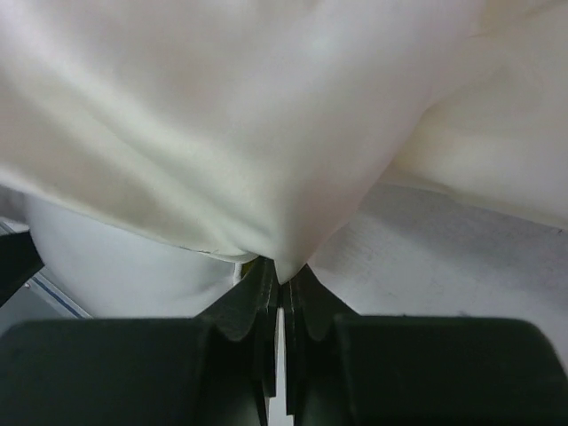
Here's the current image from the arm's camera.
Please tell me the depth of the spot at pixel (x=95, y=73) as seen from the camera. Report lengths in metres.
The estimated depth of the spot at pixel (x=95, y=73) from the camera is 0.161 m.
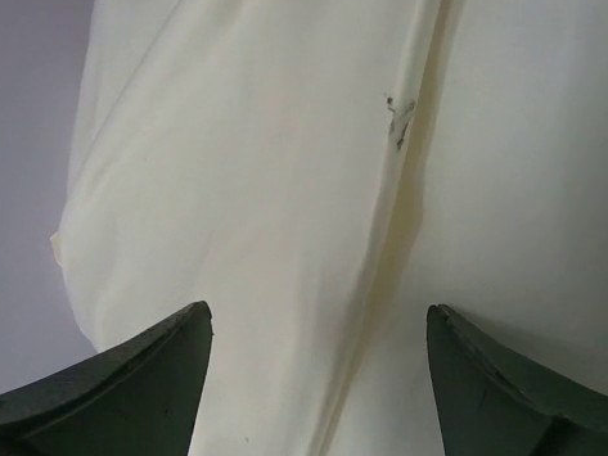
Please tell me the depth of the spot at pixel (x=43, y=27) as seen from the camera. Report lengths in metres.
The estimated depth of the spot at pixel (x=43, y=27) from the camera is 0.494 m.
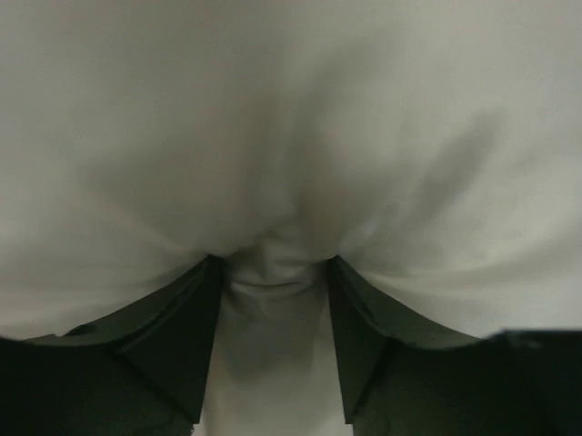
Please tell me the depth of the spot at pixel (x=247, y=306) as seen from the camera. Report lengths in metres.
The estimated depth of the spot at pixel (x=247, y=306) from the camera is 0.148 m.
